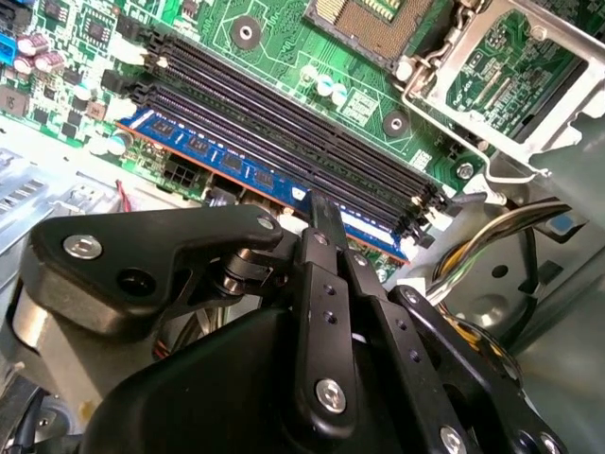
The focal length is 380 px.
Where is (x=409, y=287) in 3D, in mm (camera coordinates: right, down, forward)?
(37, 21, 127)

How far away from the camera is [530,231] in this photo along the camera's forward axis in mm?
210

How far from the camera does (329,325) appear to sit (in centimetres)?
8.0

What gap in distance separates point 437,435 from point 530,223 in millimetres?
157

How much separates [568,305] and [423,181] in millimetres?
139

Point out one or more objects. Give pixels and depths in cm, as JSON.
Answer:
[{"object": "CPU socket", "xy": [379, 23], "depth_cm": 14.8}, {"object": "ram", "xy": [226, 161], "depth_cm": 15.9}, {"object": "green motherboard", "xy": [275, 52], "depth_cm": 15.3}]

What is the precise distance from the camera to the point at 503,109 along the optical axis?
0.17 m

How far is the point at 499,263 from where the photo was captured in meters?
0.23

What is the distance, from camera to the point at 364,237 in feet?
0.59

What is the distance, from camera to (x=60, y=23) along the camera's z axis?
14.4cm

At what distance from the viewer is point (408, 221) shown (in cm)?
18.4

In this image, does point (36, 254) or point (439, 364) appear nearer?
point (36, 254)

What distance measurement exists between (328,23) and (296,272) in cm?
10.3

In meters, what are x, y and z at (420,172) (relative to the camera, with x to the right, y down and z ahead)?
(0.057, -0.026, 0.180)

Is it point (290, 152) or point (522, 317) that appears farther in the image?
point (522, 317)

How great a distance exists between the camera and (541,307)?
241 millimetres

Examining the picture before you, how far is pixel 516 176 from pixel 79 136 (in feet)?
0.65

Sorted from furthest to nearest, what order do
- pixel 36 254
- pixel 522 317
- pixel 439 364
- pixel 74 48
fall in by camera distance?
pixel 522 317 → pixel 74 48 → pixel 439 364 → pixel 36 254
